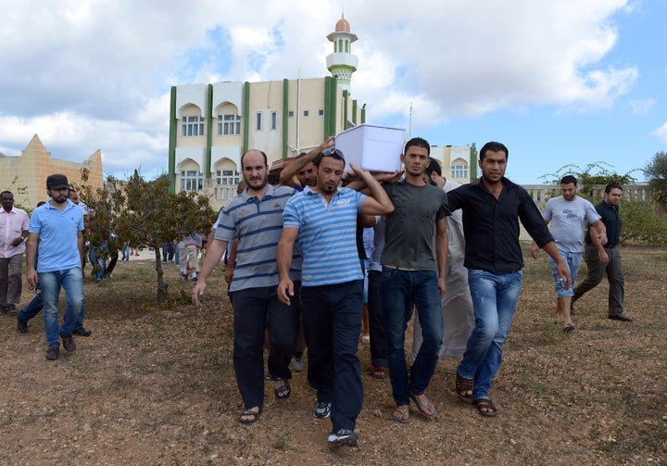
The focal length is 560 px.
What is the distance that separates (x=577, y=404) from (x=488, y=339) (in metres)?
1.07

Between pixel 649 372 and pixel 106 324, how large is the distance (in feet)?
20.6

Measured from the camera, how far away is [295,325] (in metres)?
4.03

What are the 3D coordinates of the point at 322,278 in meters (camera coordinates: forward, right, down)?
(3.68, -0.07, 0.30)

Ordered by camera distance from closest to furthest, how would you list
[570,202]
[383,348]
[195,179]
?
1. [383,348]
2. [570,202]
3. [195,179]

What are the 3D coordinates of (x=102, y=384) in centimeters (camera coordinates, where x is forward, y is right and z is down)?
(500, -206, 134)

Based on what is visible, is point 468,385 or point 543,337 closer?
point 468,385

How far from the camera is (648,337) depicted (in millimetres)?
6535

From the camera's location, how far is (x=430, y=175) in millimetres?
4852

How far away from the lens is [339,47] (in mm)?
40500

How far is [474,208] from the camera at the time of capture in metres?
4.27

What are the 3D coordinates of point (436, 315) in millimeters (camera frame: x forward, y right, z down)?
(3990, 735, 586)

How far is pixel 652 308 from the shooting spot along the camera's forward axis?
341 inches

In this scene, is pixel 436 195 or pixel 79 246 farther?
pixel 79 246

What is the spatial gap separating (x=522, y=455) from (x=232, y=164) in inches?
1396

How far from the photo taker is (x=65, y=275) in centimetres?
578

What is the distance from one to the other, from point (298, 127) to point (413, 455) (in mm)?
32881

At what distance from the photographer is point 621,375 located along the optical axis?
5113mm

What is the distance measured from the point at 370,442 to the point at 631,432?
73.8 inches

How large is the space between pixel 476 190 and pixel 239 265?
1880mm

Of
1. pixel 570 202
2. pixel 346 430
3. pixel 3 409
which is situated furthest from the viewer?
pixel 570 202

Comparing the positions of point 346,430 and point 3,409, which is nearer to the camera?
point 346,430

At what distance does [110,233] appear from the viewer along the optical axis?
25.7 ft
